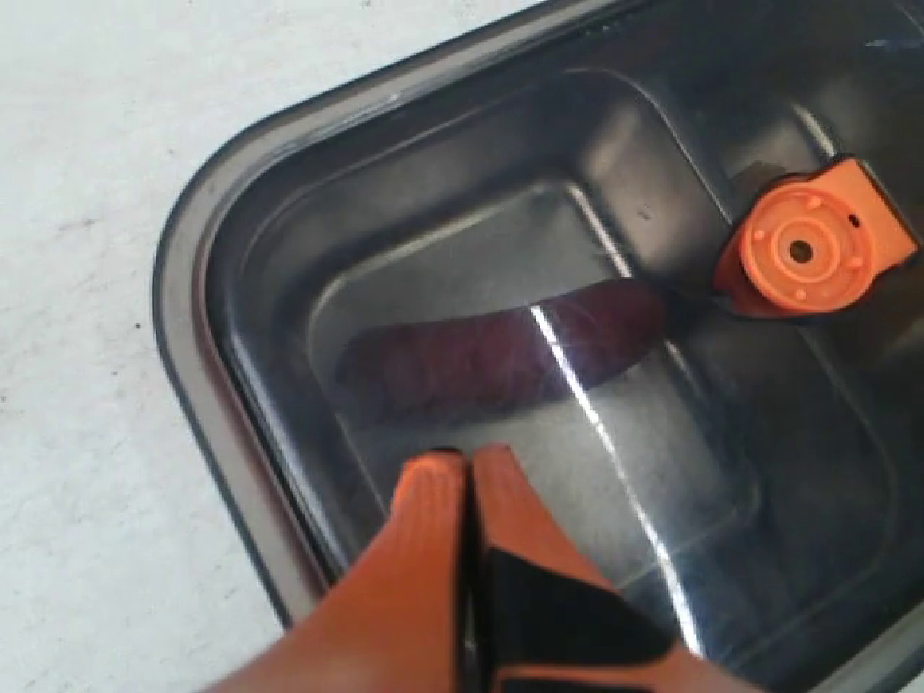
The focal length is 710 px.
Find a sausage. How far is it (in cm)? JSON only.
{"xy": [491, 354], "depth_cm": 18.8}
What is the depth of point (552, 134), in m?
0.204
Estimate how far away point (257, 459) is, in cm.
13.2
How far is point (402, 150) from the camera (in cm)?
17.1
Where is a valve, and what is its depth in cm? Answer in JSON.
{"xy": [806, 253], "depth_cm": 16.0}
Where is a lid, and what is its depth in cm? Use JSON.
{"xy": [289, 217], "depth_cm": 16.5}
